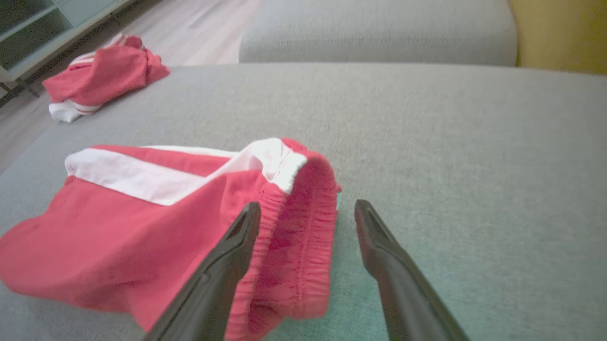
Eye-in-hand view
<question>What's the 3D distance the point at (100, 318) to the point at (104, 124)?
[A] 281mm
[B] 85mm
[C] 509mm
[D] 155mm</question>
<answer>A</answer>
<question>Say the depth of the point at (156, 275).
[A] 245mm
[B] 149mm</question>
<answer>B</answer>
<question>In this picture, how far from the camera is the point at (318, 79)?
[A] 294mm
[B] 155mm
[C] 556mm
[D] 82mm</question>
<answer>A</answer>
